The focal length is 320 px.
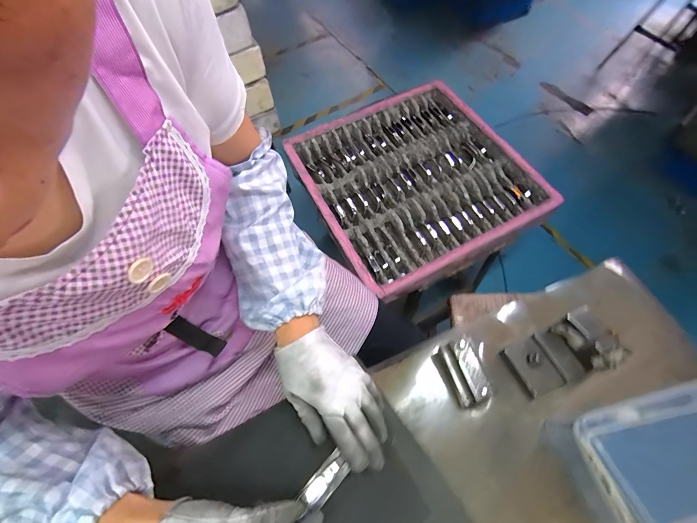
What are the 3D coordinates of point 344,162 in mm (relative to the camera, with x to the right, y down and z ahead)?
(-11, -291, 927)

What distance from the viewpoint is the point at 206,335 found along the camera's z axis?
0.39 meters

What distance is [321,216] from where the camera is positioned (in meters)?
0.83

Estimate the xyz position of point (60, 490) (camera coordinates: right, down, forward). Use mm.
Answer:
(-242, 192, 265)

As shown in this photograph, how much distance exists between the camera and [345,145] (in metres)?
0.94

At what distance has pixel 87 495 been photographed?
0.862 ft

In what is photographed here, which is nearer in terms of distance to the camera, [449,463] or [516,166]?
[449,463]

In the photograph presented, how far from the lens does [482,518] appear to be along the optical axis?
0.33 meters

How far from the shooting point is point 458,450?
1.183 ft

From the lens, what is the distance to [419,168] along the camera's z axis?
0.91 metres

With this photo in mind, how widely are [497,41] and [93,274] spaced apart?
266.0cm

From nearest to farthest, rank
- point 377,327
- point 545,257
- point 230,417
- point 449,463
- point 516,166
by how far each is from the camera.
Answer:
point 449,463 → point 230,417 → point 377,327 → point 516,166 → point 545,257

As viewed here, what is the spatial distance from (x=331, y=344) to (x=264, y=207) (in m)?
0.19

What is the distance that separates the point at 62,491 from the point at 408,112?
1.07 m

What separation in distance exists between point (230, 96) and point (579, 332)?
0.44m

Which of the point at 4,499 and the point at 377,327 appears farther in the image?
the point at 377,327

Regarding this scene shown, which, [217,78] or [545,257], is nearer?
[217,78]

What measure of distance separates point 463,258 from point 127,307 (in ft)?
2.28

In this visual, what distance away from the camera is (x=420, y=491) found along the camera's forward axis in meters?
0.34

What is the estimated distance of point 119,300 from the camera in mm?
241

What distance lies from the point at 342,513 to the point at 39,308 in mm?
315

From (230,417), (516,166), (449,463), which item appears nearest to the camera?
(449,463)

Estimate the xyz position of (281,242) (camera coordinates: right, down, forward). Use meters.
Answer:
(-0.082, -0.023, 0.387)
